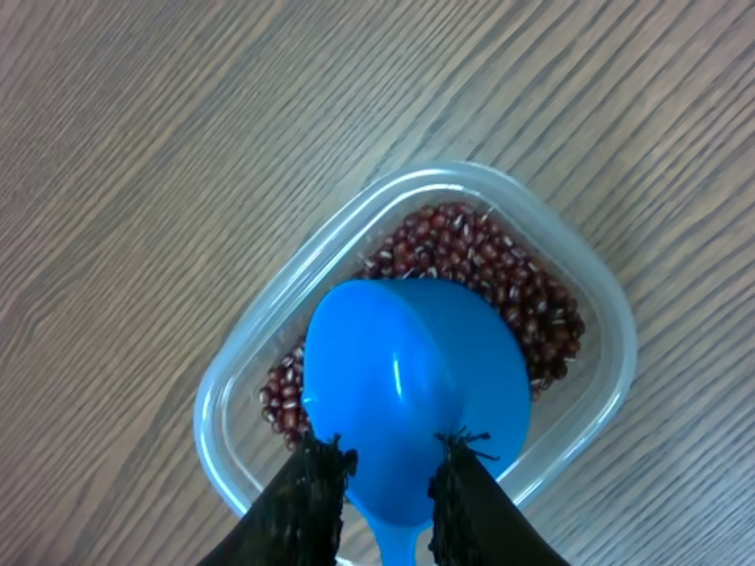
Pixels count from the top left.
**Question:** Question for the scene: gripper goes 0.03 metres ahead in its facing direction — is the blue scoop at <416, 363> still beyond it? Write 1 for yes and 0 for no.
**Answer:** 1

